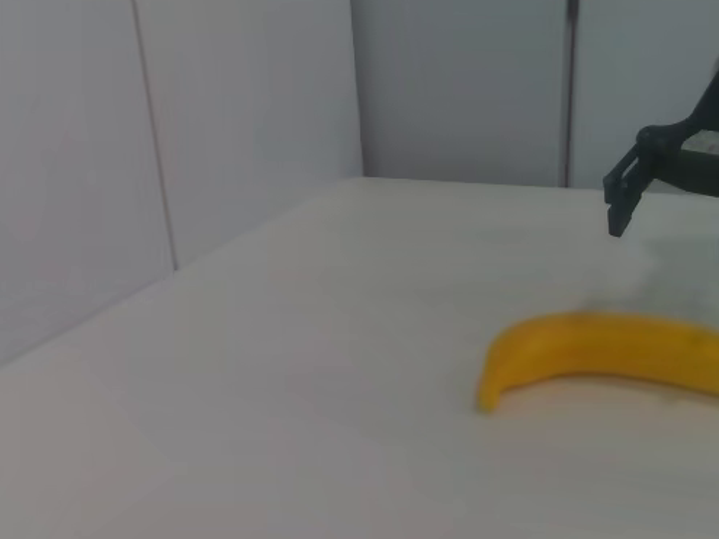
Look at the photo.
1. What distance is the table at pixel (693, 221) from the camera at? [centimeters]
79.8 centimeters
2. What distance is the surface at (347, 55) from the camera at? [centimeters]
100.9 centimeters
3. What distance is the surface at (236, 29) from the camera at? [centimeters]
80.4 centimeters
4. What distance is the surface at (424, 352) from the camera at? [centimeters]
58.4 centimeters
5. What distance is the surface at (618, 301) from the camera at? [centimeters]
64.3 centimeters
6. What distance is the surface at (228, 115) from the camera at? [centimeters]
81.1 centimeters
